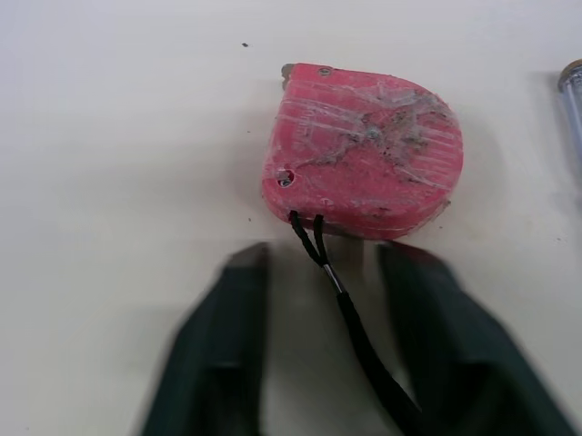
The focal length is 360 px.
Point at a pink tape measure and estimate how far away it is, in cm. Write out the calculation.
Pixel: (364, 150)
Edge pixels: (271, 135), (460, 173)
Size in the image = √((460 - 271)² + (173 - 135)²) = 193 px
Real size ≈ 5.4 cm
Distance from the camera = focal length × real size / size in the image = 360 × 5.4 / 193 = 10.1 cm
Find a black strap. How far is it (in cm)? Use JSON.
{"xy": [356, 322], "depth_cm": 9.3}
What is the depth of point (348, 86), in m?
0.11
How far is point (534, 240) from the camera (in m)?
0.10
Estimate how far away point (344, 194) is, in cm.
9.5
